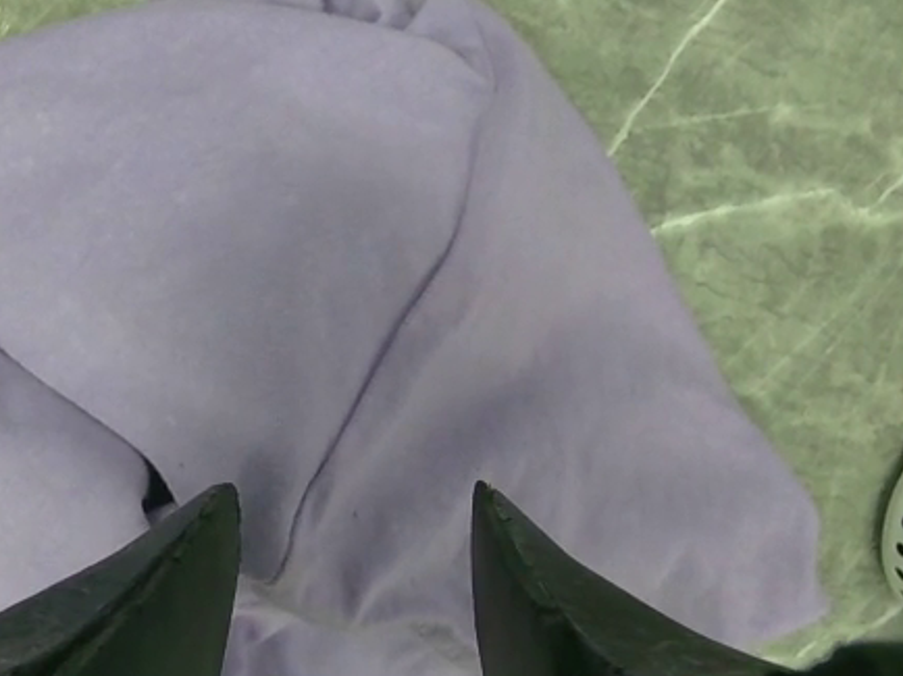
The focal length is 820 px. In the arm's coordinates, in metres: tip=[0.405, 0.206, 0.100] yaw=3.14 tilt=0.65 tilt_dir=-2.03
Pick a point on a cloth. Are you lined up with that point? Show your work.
Cloth: at (273, 229)
Spot straight below the gripper: (314, 452)
Offset right in the picture ≈ -0.005 m
Offset up in the picture ≈ 0.047 m
Picture right, in the arm's axes = (cos(yaw), sin(yaw)) = (cos(3.14), sin(3.14)) = (-1.000, 0.002)
Picture up, in the arm's axes = (-sin(yaw), cos(yaw)) = (-0.002, -1.000)
Move = offset right × picture right + offset up × picture up = -0.005 × (-1.000, 0.002) + 0.047 × (-0.002, -1.000) = (0.005, -0.047) m
Goal = tip + move = (0.405, 0.206) + (0.005, -0.047) = (0.410, 0.159) m
Length of the move = √(0.005² + (-0.047)²) = 0.047 m
Lined up (within 0.02 m)? 0.047 ≥ 0.02, so no
